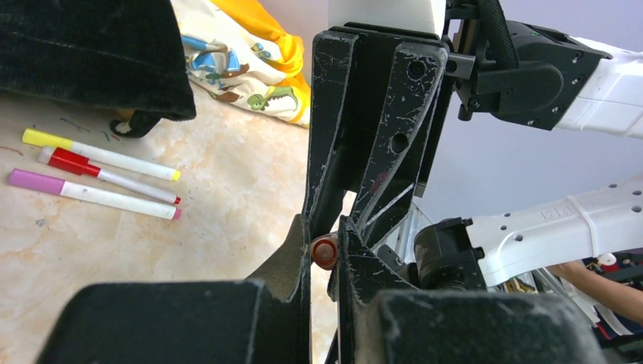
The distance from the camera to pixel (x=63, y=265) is 23 cm.
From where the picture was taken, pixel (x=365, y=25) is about 17 cm away.
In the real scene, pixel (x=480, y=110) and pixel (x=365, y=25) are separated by 11 cm, point to point.
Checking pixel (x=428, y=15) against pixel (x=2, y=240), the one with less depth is pixel (x=428, y=15).
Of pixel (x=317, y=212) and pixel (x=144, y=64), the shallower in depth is pixel (x=317, y=212).
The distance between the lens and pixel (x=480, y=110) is 23 cm.
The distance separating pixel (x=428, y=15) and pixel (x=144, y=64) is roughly 22 cm.
